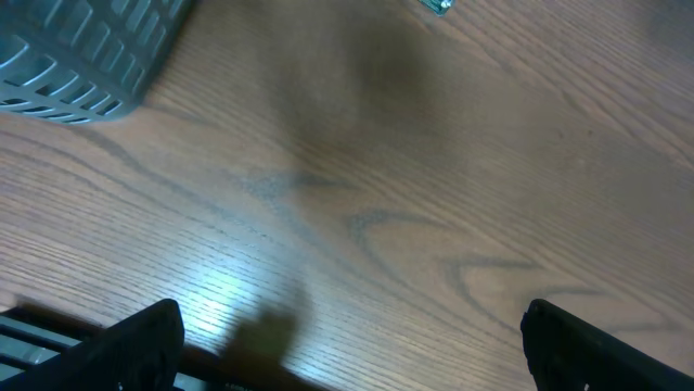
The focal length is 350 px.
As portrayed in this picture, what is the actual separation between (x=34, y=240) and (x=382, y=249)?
0.299 m

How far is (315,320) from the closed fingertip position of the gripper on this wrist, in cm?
25.2

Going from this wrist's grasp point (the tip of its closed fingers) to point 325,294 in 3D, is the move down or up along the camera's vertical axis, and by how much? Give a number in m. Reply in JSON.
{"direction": "down", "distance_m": 0.060}

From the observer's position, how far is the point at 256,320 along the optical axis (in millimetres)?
320

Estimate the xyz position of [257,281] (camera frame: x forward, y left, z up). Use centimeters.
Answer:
(32.2, 8.3, -7.8)

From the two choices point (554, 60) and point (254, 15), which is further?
point (554, 60)

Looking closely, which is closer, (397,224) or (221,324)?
(221,324)

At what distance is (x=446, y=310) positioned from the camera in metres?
0.359

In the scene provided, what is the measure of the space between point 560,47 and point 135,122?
0.452 meters

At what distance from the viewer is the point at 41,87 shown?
0.184 m

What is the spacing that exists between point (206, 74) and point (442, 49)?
238 mm

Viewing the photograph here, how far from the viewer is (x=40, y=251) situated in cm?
28.8

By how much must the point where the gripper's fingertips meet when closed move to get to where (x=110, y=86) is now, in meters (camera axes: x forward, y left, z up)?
(0.141, 0.161, 0.108)

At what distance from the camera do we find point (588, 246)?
398 millimetres

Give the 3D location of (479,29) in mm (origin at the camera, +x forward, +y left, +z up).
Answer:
(380, -142, 181)

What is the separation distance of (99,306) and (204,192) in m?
0.128

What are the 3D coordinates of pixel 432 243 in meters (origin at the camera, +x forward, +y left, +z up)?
(0.359, -0.085, -0.048)

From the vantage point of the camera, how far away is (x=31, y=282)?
0.286 m

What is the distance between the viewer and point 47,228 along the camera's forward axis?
0.950 feet

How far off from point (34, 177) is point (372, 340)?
32.8 centimetres

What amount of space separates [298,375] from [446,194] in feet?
0.743

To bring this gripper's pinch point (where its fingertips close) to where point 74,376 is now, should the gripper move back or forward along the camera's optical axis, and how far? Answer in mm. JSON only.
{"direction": "back", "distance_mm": 35}

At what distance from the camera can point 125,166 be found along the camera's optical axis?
30.3 centimetres

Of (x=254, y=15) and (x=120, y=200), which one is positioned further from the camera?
(x=254, y=15)

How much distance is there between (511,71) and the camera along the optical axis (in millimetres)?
386
